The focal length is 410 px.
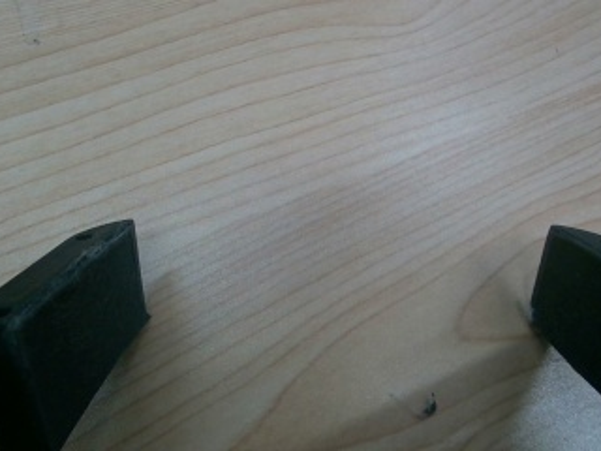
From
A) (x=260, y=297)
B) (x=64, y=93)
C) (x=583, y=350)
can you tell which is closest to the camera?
(x=583, y=350)

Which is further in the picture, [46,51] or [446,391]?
[46,51]

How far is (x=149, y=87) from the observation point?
5.01 inches

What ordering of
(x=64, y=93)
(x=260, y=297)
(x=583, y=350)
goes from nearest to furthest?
(x=583, y=350), (x=260, y=297), (x=64, y=93)

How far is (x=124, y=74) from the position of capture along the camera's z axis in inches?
5.09

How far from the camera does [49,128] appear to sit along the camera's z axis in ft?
0.393

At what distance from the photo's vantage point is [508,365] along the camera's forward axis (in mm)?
93

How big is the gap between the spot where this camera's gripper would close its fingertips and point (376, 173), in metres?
0.025

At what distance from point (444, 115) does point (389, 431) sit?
0.292 feet

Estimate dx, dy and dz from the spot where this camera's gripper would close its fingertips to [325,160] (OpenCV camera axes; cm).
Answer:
(-0.2, -2.6, 0.3)

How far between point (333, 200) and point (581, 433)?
0.077 metres

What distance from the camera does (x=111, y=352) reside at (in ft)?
0.243

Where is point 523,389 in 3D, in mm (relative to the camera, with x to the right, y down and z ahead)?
(50, 37, 91)

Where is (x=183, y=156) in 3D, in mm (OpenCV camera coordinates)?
(-34, -20, 116)

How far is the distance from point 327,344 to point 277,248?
27 mm

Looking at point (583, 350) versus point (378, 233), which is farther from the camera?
point (378, 233)

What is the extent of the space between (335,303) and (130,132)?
78 millimetres

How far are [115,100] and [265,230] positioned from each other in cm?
6.5

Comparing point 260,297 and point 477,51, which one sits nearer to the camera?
point 260,297

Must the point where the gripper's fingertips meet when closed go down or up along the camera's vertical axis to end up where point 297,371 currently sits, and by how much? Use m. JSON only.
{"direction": "down", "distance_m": 0.025}

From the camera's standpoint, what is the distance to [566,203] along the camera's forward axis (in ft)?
0.364

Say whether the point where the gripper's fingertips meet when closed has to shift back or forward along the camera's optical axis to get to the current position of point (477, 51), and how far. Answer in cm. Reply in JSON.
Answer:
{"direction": "forward", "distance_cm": 2.2}

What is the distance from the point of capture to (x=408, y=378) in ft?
0.301

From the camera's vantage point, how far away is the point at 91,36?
0.446 ft

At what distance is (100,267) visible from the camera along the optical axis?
7.1 centimetres

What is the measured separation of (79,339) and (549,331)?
92mm

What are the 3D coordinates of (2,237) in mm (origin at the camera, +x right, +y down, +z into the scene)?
(-78, 3, 105)
